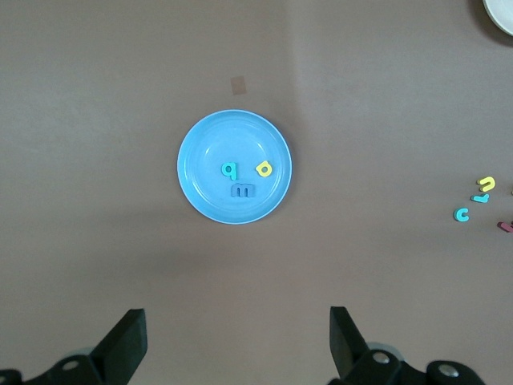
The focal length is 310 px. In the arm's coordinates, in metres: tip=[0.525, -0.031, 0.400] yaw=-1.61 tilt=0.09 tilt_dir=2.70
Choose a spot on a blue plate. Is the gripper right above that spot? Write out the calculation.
Blue plate: at (234, 156)
Where the gripper would land: (261, 192)
Gap right in the image ≈ -0.046 m
Gap up in the image ≈ 0.066 m
Image right, in the arm's axes = (cos(yaw), sin(yaw)) = (cos(-1.61), sin(-1.61)) = (-0.039, -0.999)
Image up, in the arm's axes = (-sin(yaw), cos(yaw)) = (0.999, -0.039)
Move = gap right × image right + gap up × image up = -0.046 × (-0.039, -0.999) + 0.066 × (0.999, -0.039) = (0.068, 0.043) m
New position = tip + move = (0.525, -0.031) + (0.068, 0.043) = (0.593, 0.012) m
Distance to move = √(0.068² + 0.043²) = 0.080 m
Lined up (within 0.02 m)? 0.080 ≥ 0.02, so no
